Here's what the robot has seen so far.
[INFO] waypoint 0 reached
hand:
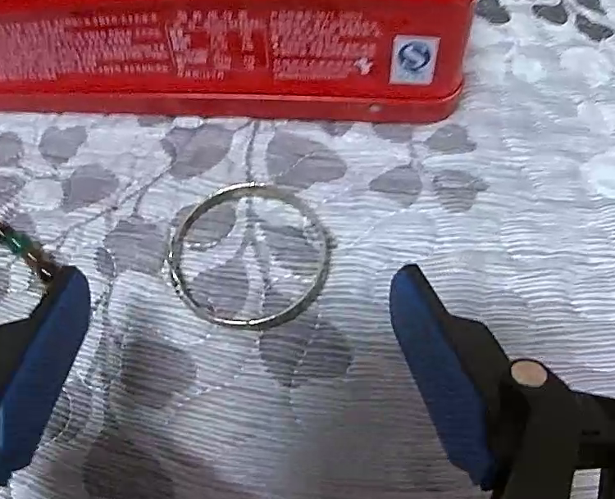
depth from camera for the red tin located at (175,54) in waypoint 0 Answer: 16.0 cm
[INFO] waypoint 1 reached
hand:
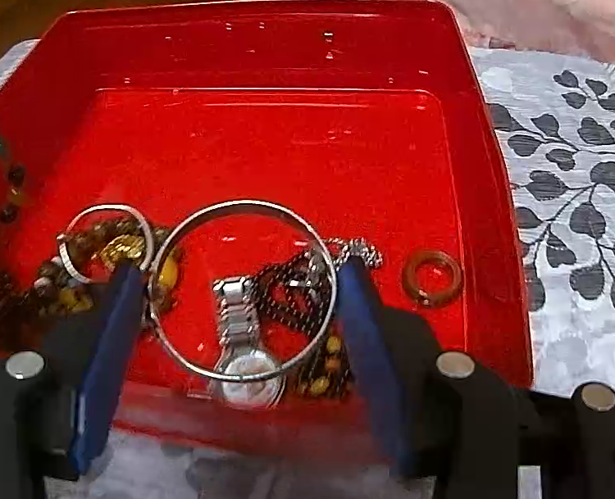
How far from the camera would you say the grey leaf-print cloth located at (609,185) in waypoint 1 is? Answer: 26.0 cm
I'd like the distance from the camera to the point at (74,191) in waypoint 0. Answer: 16.8 cm
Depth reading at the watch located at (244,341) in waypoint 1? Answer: 20.4 cm
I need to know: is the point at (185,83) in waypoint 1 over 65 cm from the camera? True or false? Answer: false
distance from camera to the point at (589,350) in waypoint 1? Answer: 20.7 cm
